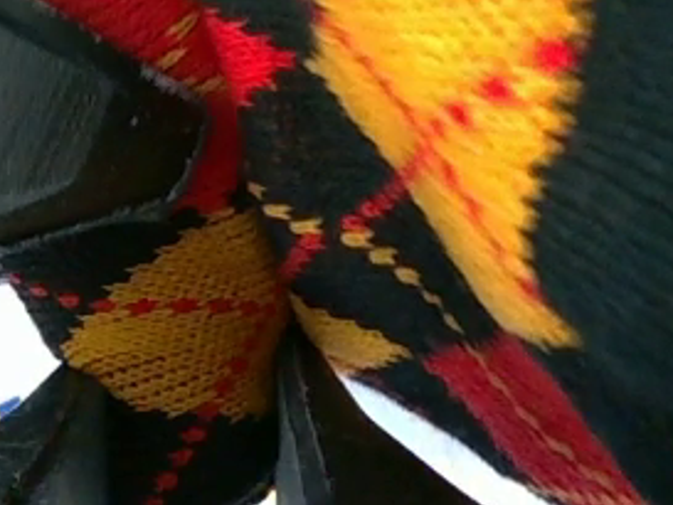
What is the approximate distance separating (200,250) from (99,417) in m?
0.023

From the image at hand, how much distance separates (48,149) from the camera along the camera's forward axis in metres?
0.097

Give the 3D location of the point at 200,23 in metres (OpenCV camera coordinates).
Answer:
(-0.015, -0.026, 0.108)

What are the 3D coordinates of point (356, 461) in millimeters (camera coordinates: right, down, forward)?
(2, 20, 94)

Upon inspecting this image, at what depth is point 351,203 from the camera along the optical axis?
10.5cm

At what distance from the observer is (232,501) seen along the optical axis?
13.7cm

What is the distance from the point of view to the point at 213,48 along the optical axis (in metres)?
0.110

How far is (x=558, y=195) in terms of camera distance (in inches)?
2.93

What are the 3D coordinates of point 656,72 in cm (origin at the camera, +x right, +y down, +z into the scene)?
(2.0, -1.2, 6.4)

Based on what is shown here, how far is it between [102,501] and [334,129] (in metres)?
0.053

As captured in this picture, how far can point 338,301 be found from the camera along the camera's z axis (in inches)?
4.70

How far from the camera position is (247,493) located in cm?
13.7

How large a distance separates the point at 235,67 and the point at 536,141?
0.147 ft

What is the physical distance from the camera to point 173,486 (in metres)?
0.131

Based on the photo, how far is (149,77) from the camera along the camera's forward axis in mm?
105
